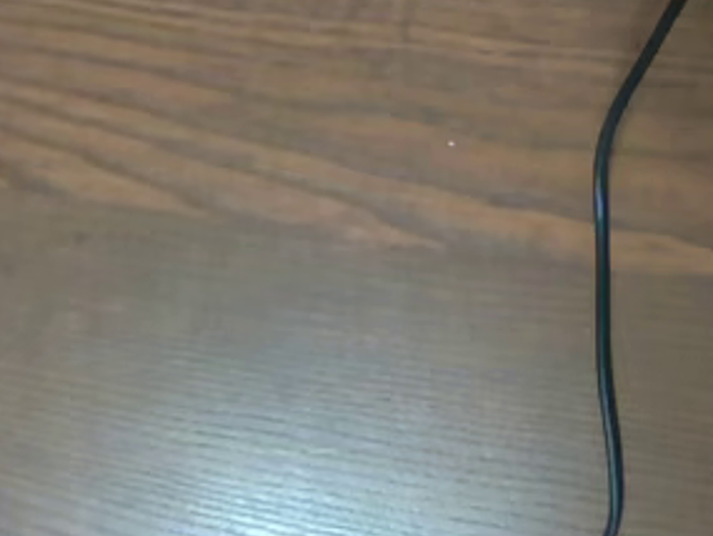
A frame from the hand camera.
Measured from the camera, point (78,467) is 0.364 m away.
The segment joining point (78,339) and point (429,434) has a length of 0.161 m.
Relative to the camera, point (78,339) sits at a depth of 0.365 m.
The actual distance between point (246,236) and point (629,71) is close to 0.171 m.
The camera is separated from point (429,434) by 0.334 m.
